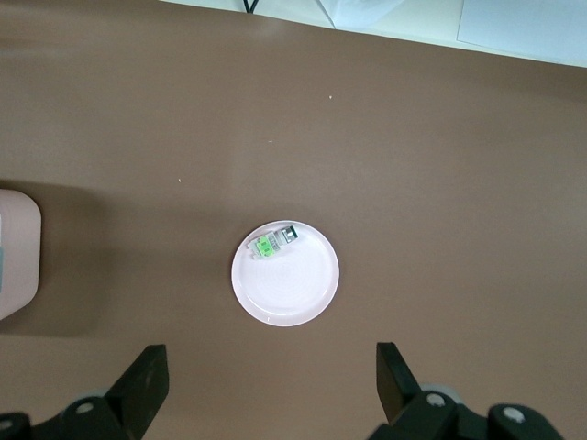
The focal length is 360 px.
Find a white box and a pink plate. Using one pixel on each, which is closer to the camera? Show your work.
White box: at (14, 258), depth ~ 50.3 cm
Pink plate: at (294, 288), depth ~ 62.7 cm
Compare the depths: 50.3 < 62.7
Closer: white box
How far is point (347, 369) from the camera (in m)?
0.647
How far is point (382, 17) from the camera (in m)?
0.611
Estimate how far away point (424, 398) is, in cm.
10.6
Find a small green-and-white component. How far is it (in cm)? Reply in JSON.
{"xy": [272, 242], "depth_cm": 59.1}
